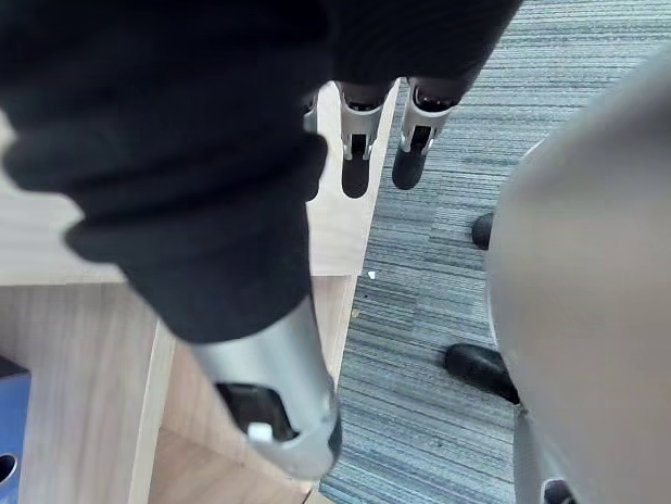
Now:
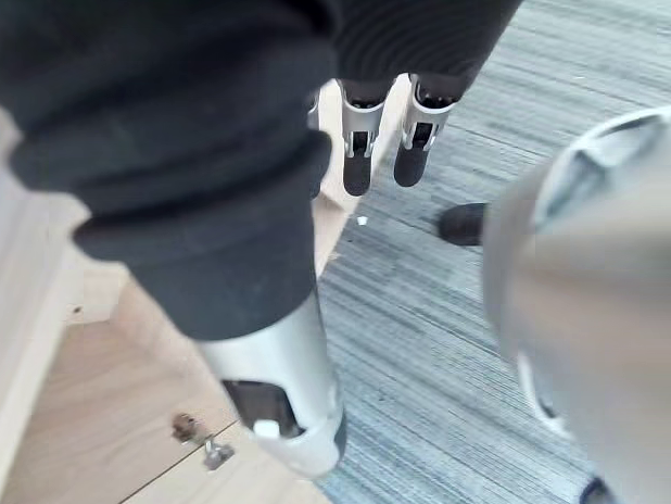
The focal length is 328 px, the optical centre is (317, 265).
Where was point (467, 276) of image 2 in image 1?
[487, 305]
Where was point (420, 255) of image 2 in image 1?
[437, 295]
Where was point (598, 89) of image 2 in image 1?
[559, 103]
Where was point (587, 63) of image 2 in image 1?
[541, 82]
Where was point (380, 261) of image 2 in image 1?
[400, 308]
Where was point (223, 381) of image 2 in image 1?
on the gripper
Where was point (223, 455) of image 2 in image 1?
out of view
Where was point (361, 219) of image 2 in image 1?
[370, 274]
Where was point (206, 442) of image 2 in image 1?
out of view
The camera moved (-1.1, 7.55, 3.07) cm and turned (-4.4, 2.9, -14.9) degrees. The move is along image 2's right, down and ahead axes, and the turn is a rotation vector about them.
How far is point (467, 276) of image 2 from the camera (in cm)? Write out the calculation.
In image 1: (487, 305)
Lens distortion: small
Corrected for the turn = (487, 305) rotated by (4.4, -2.9, 14.9) degrees = (453, 318)
Parallax in y = 318 - 276 = 42 px
Pixels from centre = 318 - 265 = 53 px
Depth = (focal length * move down - pixels from centre * move ahead) / parallax = (328 * 7.55 - 53 * 3.07) / 42 = (2476.4 - 162.71) / 42 = 2313.69 / 42 = 55.1 cm
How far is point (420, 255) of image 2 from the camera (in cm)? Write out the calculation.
In image 1: (437, 295)
Lens distortion: small
Corrected for the turn = (437, 295) rotated by (4.4, -2.9, 14.9) degrees = (410, 297)
Parallax in y = 297 - 255 = 42 px
Pixels from centre = 297 - 265 = 32 px
Depth = (focal length * move down - pixels from centre * move ahead) / parallax = (328 * 7.55 - 32 * 3.07) / 42 = (2476.4 - 98.24) / 42 = 2378.16 / 42 = 56.6 cm
